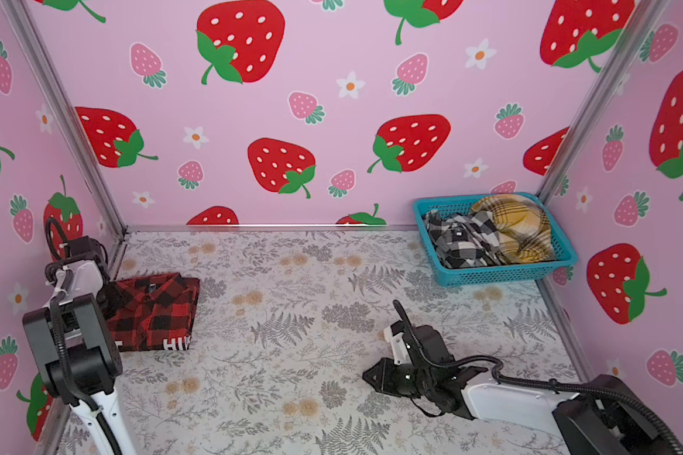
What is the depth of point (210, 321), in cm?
104.3
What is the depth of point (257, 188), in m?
1.159
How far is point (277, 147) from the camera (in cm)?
108.1
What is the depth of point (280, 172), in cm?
113.1
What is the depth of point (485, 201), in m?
1.160
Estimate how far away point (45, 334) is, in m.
0.575
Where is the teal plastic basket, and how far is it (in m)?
(481, 238), 1.090 m
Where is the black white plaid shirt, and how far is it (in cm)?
(460, 241), 106.4 cm
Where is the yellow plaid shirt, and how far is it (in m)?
(523, 232), 1.086 m
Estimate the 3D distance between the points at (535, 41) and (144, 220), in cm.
105.8
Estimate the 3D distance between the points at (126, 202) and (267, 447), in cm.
76.6
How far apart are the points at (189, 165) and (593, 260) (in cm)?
100.7
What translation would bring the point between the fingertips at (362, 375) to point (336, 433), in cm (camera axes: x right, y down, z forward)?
-5.8, 10.8, -4.1
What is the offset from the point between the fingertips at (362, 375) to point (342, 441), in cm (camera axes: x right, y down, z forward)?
-4.8, 12.1, -5.3
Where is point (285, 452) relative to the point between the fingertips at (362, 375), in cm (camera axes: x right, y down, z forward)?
-16.2, 13.6, -6.6
